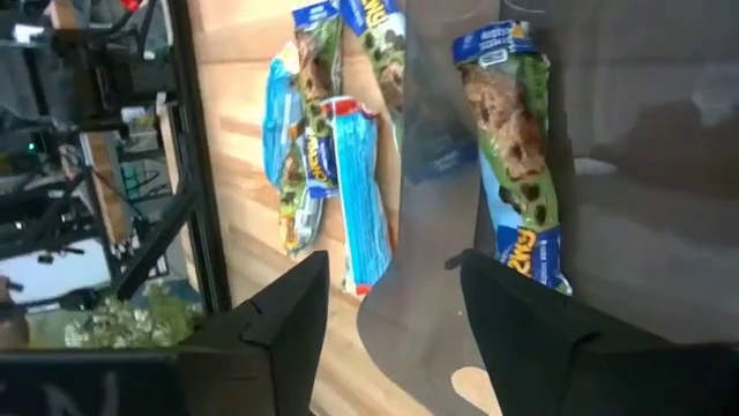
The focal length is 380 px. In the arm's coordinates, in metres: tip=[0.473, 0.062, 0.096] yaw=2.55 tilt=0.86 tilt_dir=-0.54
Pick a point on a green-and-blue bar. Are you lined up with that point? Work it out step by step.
Green-and-blue bar: pixel (521, 150)
Going straight down, the gripper lands at: (529, 204)
Offset right in the image: about -0.007 m
Offset up in the image: about 0.021 m
Image right, in the arm's axes = (cos(yaw), sin(yaw)) = (cos(2.55), sin(2.55)) = (-0.830, 0.558)
Image up, in the arm's axes = (-sin(yaw), cos(yaw)) = (-0.558, -0.830)
Move = offset right * image right + offset up * image up = -0.007 * (-0.830, 0.558) + 0.021 * (-0.558, -0.830) = (-0.006, -0.021) m
New position = tip + move = (0.473, 0.062) + (-0.006, -0.021) = (0.467, 0.041) m
Length of the move = sqrt((-0.006)^2 + (-0.021)^2) = 0.022 m
Lined up (within 0.02 m)? 0.022 >= 0.02, so no
